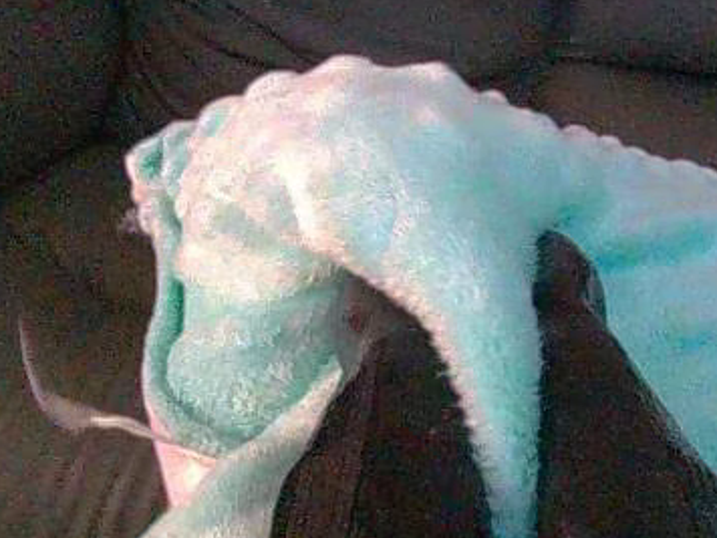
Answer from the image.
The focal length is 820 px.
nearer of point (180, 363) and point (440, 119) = Point (440, 119)
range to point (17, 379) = 25.9 inches
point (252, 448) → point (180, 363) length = 1.4 inches
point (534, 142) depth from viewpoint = 4.5 inches
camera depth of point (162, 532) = 3.8 inches
